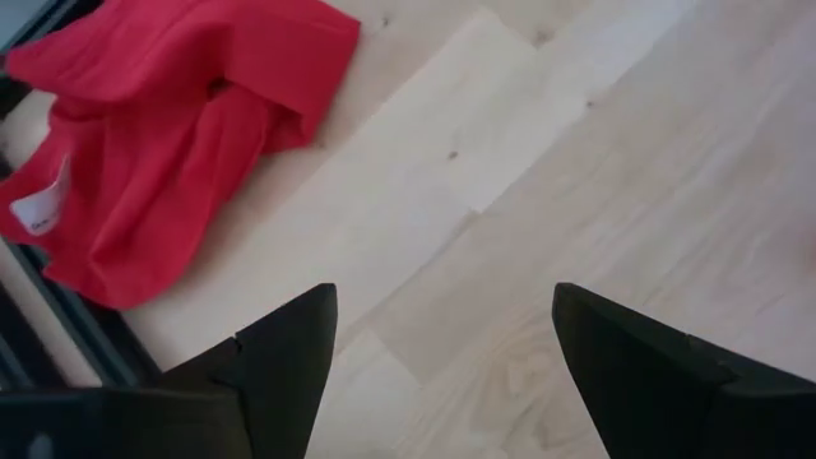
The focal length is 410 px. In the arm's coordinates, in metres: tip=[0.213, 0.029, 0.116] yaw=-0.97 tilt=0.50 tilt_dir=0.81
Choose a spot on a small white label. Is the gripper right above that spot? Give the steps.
Small white label: at (35, 209)
Spot straight below the gripper: (456, 298)
Error right in the image ≈ -0.248 m
Error up in the image ≈ 0.052 m
Image right, in the arm's axes = (cos(yaw), sin(yaw)) = (cos(-0.97), sin(-0.97)) = (0.565, -0.825)
Image up, in the arm's axes = (-sin(yaw), cos(yaw)) = (0.825, 0.565)
Move = error right × image right + error up × image up = -0.248 × (0.565, -0.825) + 0.052 × (0.825, 0.565) = (-0.097, 0.234) m
Target = tip + move = (0.213, 0.029) + (-0.097, 0.234) = (0.116, 0.263) m
Distance to move = √((-0.097)² + 0.234²) = 0.253 m
Lined up (within 0.02 m)? 0.253 ≥ 0.02, so no
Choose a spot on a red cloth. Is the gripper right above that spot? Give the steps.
Red cloth: at (194, 82)
Spot straight below the gripper: (456, 298)
Error right in the image ≈ -0.150 m
Error up in the image ≈ 0.126 m
Image right, in the arm's axes = (cos(yaw), sin(yaw)) = (cos(-0.97), sin(-0.97)) = (0.565, -0.825)
Image up, in the arm's axes = (-sin(yaw), cos(yaw)) = (0.825, 0.565)
Move = error right × image right + error up × image up = -0.150 × (0.565, -0.825) + 0.126 × (0.825, 0.565) = (0.019, 0.195) m
Target = tip + move = (0.213, 0.029) + (0.019, 0.195) = (0.232, 0.224) m
Distance to move = √(0.019² + 0.195²) = 0.196 m
Lined up (within 0.02 m)? 0.196 ≥ 0.02, so no
